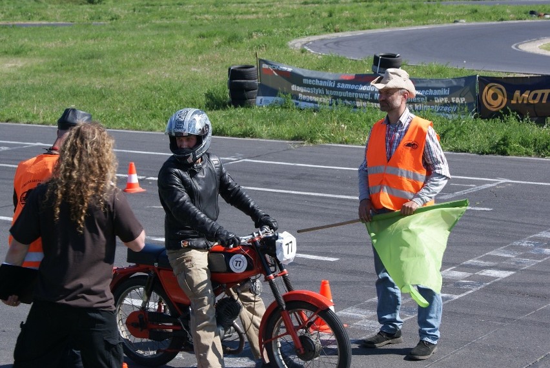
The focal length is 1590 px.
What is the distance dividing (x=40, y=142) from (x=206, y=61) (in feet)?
92.0

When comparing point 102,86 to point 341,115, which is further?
point 102,86

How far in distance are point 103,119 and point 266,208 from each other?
782 inches

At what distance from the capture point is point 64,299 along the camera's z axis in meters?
8.14

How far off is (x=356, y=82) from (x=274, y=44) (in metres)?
30.2

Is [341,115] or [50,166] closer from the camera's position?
[50,166]

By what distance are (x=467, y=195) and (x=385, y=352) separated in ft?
36.8

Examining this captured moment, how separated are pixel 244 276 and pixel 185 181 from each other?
73cm

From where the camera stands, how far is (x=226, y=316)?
34.4 ft

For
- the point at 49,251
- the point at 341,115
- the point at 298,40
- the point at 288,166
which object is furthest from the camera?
the point at 298,40

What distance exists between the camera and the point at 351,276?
51.3 ft

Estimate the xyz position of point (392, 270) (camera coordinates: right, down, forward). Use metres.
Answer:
(0.82, 0.60, 11.04)

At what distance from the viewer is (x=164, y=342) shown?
462 inches

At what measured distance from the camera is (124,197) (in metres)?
8.38

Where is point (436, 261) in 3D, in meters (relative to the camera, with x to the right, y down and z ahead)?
(1.12, 0.54, 11.01)

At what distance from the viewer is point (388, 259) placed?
11.1 metres

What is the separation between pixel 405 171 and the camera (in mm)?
11342

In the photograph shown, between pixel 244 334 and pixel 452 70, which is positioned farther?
pixel 452 70

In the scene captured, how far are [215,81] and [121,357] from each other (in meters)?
44.4

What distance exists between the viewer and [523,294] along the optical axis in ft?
46.9

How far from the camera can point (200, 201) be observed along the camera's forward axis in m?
10.5

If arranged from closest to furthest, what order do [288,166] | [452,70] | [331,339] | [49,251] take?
[49,251]
[331,339]
[288,166]
[452,70]

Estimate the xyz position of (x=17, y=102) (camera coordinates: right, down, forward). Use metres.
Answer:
(-7.69, -2.43, 47.50)
